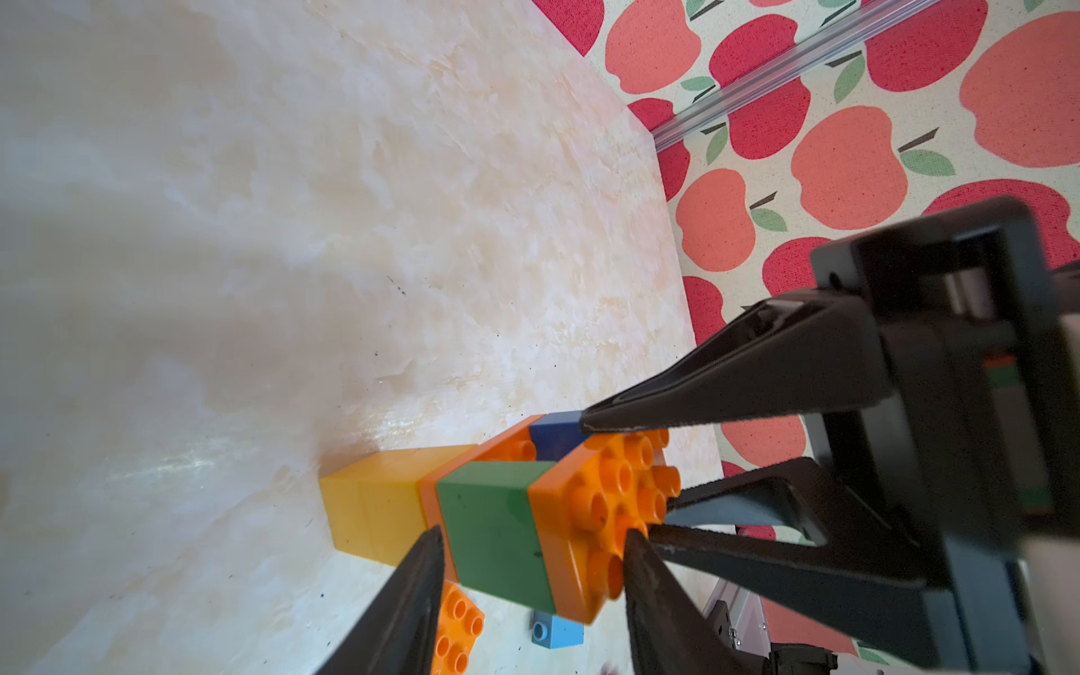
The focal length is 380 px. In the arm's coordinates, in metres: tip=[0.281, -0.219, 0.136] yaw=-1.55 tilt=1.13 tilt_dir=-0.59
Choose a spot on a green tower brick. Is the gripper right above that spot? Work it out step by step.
Green tower brick: at (496, 538)
Where the gripper would land: (474, 537)
Offset right in the image ≈ 0.004 m
Offset up in the image ≈ 0.000 m
Image right, in the arm's axes = (cos(yaw), sin(yaw)) = (cos(-1.55), sin(-1.55)) = (0.021, -1.000)
Image up, in the arm's axes = (-sin(yaw), cos(yaw)) = (1.000, 0.021)
Move = offset right × image right + offset up × image up = 0.004 × (0.021, -1.000) + 0.000 × (1.000, 0.021) = (0.000, -0.004) m
New position = tip + move = (0.281, -0.219) + (0.000, -0.004) = (0.281, -0.223) m
Distance to move = √(0.000² + (-0.004)²) = 0.004 m
Lined up (within 0.02 m)? 0.004 < 0.02, so yes
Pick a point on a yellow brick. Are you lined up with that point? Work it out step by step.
Yellow brick: at (373, 508)
Where the gripper would land: (474, 537)
Offset right in the image ≈ 0.001 m
Offset up in the image ≈ 0.006 m
Image right, in the arm's axes = (cos(yaw), sin(yaw)) = (cos(-1.55), sin(-1.55)) = (0.021, -1.000)
Image up, in the arm's axes = (-sin(yaw), cos(yaw)) = (1.000, 0.021)
Move = offset right × image right + offset up × image up = 0.001 × (0.021, -1.000) + 0.006 × (1.000, 0.021) = (0.006, -0.001) m
New position = tip + move = (0.281, -0.219) + (0.006, -0.001) = (0.287, -0.220) m
Distance to move = √(0.006² + (-0.001)²) = 0.006 m
Lined up (within 0.02 m)? 0.006 < 0.02, so yes
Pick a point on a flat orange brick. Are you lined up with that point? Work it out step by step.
Flat orange brick: at (508, 448)
Where the gripper would land: (474, 537)
Offset right in the image ≈ 0.029 m
Offset up in the image ≈ 0.025 m
Image right, in the arm's axes = (cos(yaw), sin(yaw)) = (cos(-1.55), sin(-1.55)) = (0.021, -1.000)
Image up, in the arm's axes = (-sin(yaw), cos(yaw)) = (1.000, 0.021)
Move = offset right × image right + offset up × image up = 0.029 × (0.021, -1.000) + 0.025 × (1.000, 0.021) = (0.026, -0.028) m
New position = tip + move = (0.281, -0.219) + (0.026, -0.028) = (0.307, -0.247) m
Distance to move = √(0.026² + (-0.028)²) = 0.038 m
Lined up (within 0.02 m)? 0.038 ≥ 0.02, so no
